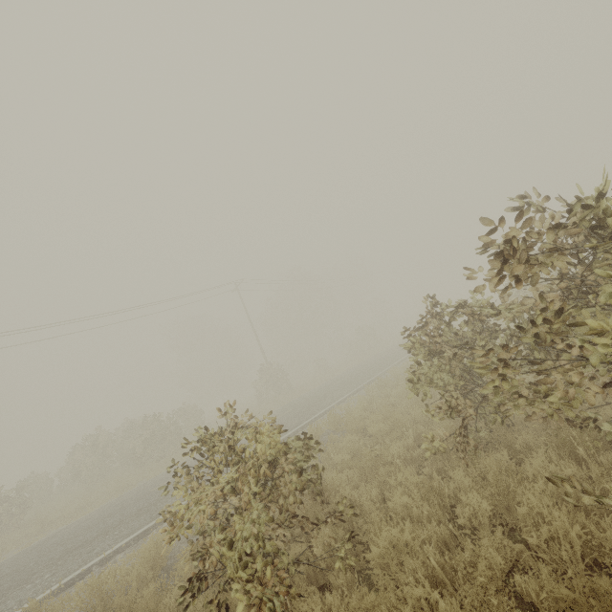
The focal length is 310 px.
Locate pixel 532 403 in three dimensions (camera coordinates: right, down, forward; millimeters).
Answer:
(2640, 1133, 3572)

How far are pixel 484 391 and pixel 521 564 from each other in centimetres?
187

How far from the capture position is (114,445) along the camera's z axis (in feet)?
71.7

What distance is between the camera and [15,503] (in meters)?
16.8

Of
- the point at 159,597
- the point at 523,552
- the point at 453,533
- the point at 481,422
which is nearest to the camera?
the point at 523,552

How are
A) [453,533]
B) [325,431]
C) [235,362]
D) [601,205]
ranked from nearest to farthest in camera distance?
[601,205], [453,533], [325,431], [235,362]

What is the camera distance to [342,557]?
407 centimetres

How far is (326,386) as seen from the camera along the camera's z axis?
21.0 meters

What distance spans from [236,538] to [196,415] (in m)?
24.4

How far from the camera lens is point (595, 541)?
3141mm

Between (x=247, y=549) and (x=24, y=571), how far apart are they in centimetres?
1014

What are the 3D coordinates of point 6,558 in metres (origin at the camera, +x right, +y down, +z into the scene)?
(-11.04, 9.32, 11.27)

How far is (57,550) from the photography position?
30.4ft

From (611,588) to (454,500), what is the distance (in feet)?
7.69

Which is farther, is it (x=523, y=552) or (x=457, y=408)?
(x=457, y=408)

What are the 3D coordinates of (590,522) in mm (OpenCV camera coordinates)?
(2982, 2270, 3207)

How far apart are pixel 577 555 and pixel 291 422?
39.8ft

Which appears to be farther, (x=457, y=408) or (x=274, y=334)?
(x=274, y=334)
